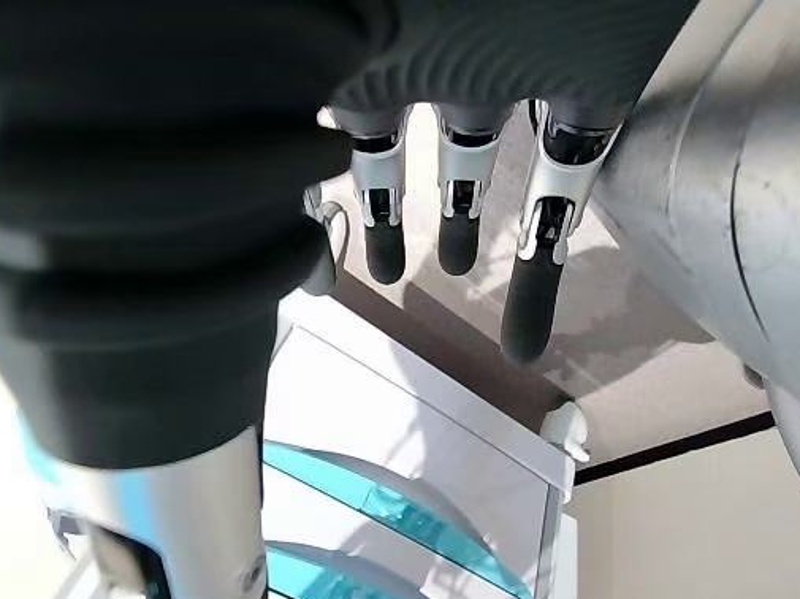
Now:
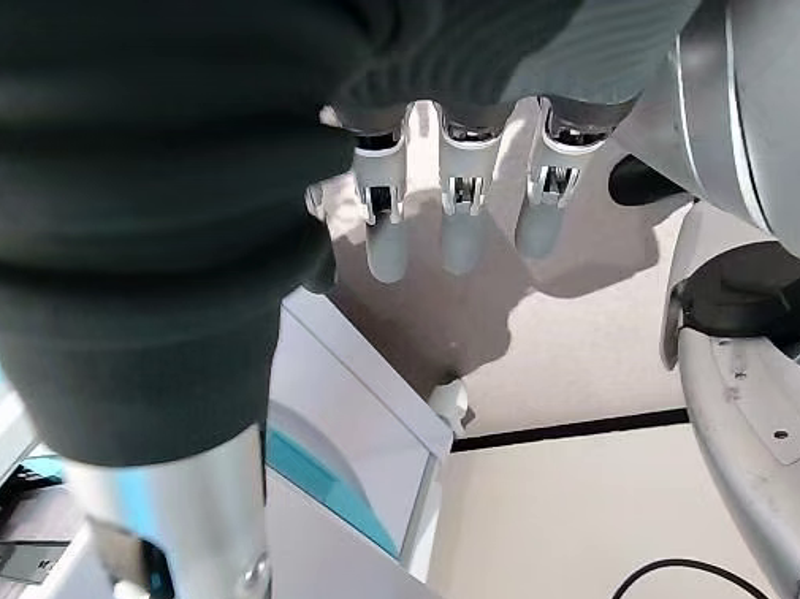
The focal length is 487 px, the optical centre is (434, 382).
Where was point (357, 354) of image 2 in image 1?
[451, 399]
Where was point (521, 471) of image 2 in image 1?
[668, 491]
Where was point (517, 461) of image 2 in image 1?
[660, 481]
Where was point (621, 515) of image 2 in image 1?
out of view
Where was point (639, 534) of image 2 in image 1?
out of view
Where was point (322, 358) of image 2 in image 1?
[416, 410]
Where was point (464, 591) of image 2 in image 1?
out of view
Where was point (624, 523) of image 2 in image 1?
out of view
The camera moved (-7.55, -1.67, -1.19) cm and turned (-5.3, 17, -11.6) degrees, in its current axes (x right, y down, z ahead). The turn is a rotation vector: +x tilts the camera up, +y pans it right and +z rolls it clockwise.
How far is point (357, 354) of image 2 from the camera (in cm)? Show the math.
Same point in image 1: (451, 399)
Lens distortion: small
Without the rotation = (451, 399) rotated by (5.3, -17, 11.6) degrees = (305, 342)
Shift in x = 305 - 357 = -52 px
Pixels from centre = 305 - 434 = -129 px
Depth = (focal length * move right - pixels from centre * move ahead) / shift = (487 * (-7.55) - (-129) * (-1.19)) / (-52) = (-3676.85 - 153.51) / (-52) = -3830.36 / (-52) = 73.7 cm
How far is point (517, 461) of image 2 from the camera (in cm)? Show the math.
Same point in image 1: (660, 481)
Lens distortion: small
Without the rotation = (660, 481) rotated by (5.3, -17, 11.6) degrees = (483, 454)
Shift in x = 483 - 517 = -34 px
Pixels from centre = 483 - 434 = 49 px
Depth = (focal length * move right - pixels from centre * move ahead) / shift = (487 * (-7.55) - 49 * (-1.19)) / (-34) = (-3676.85 - (-58.31)) / (-34) = -3618.54 / (-34) = 106.4 cm
